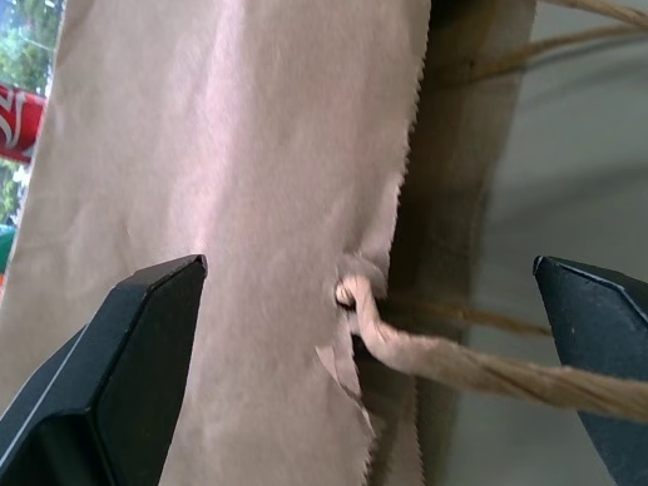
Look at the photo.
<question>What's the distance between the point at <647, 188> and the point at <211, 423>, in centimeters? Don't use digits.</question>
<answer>Twelve centimetres.</answer>
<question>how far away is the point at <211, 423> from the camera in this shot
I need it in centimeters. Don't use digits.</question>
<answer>Thirteen centimetres.</answer>
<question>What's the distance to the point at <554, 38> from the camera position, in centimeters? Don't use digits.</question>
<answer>Thirteen centimetres.</answer>
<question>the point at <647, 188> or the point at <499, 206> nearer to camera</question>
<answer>The point at <647, 188>.</answer>
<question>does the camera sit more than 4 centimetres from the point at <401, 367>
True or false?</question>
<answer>True.</answer>
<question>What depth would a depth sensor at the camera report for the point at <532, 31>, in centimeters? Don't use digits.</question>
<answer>Fourteen centimetres.</answer>
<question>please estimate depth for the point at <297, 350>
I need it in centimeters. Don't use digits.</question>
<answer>Twelve centimetres.</answer>
